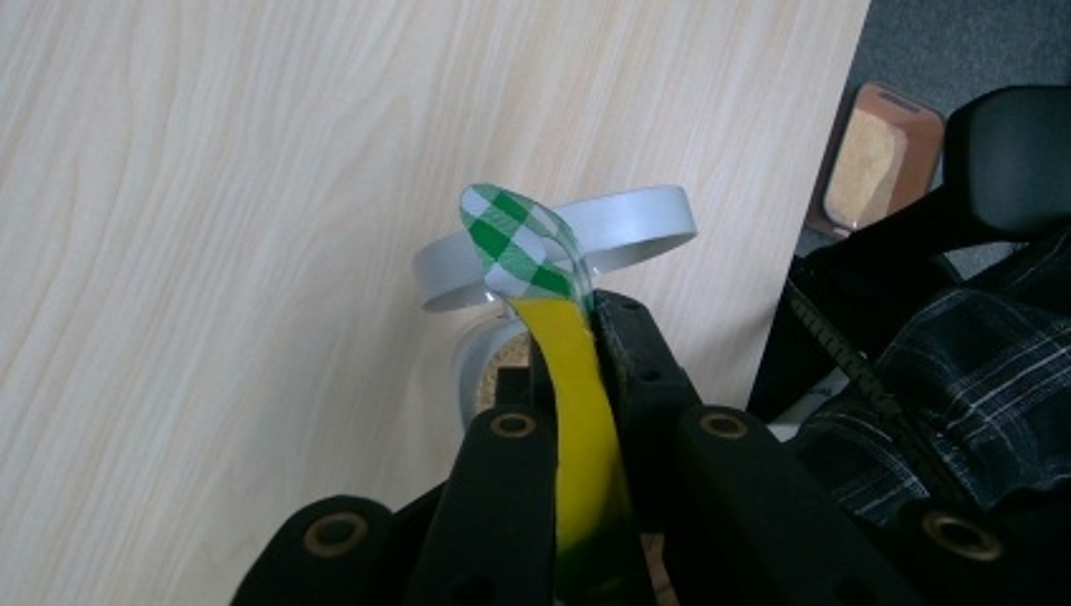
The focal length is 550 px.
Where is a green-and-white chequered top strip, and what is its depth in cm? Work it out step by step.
Location: (519, 231)
Edge pixels: (473, 239), (576, 246)
Size in pixels = √((576 - 473)² + (246 - 239)²) = 103 px
Physical size ≈ 1.8 cm
Distance from the camera = focal length × physical size / size in pixels = 550 × 1.8 / 103 = 9.6 cm
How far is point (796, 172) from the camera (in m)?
0.323
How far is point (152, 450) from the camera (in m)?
0.271
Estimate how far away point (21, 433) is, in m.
0.263
